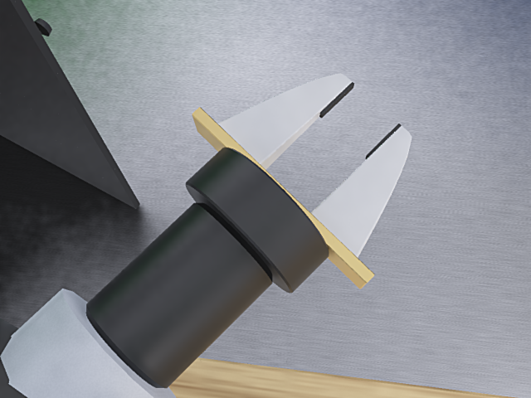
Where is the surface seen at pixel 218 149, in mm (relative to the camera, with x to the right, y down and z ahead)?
(-24, -25, 337)

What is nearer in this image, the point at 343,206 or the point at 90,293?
the point at 343,206

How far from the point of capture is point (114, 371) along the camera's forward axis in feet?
0.877

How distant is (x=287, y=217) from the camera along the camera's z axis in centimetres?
28.6

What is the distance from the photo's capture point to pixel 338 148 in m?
1.412

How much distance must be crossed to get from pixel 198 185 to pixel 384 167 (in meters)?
0.093

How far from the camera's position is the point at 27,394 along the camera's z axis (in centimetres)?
26.5

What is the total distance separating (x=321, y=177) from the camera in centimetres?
138.4

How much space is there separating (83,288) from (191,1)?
2.494ft

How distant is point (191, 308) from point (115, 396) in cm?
4.8

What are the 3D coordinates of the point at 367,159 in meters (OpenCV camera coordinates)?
(0.051, -0.020, 0.323)

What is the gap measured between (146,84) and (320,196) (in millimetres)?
496

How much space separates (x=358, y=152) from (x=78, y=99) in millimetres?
622

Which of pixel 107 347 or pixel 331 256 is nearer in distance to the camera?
pixel 107 347

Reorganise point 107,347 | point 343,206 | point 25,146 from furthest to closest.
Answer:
point 25,146, point 343,206, point 107,347

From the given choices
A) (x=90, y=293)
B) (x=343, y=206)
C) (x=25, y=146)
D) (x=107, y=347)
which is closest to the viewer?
(x=107, y=347)

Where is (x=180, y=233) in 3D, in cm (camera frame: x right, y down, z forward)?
(-3.9, 1.6, 29.7)

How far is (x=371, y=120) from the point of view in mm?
1435

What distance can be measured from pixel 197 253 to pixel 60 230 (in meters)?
1.159

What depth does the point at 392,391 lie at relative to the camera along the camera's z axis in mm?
461

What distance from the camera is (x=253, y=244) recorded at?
0.929 feet

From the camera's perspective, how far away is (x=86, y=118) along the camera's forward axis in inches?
42.21
